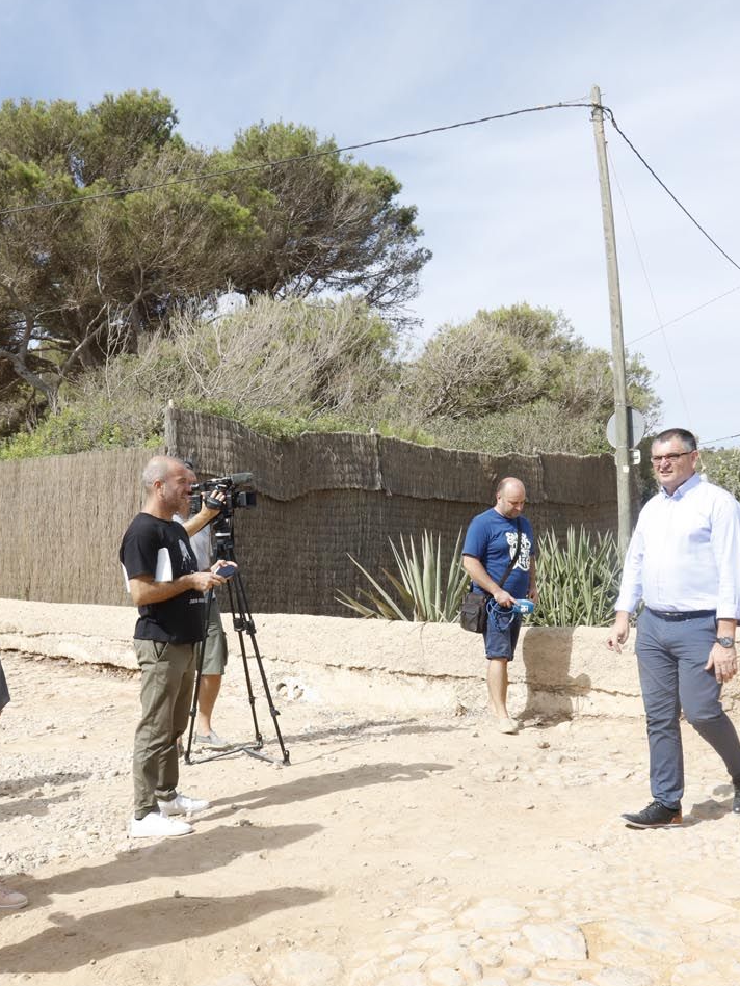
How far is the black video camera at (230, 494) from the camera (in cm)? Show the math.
Endpoints: (198, 497), (256, 488)
Physical size ≈ 30.5 cm
Size in the image = √((256 - 198)² + (497 - 488)²) = 59 px
Focal length ≈ 1090 px
Depth = focal length × physical size / size in the image = 1090 × 30.5 / 59 = 563.5 cm
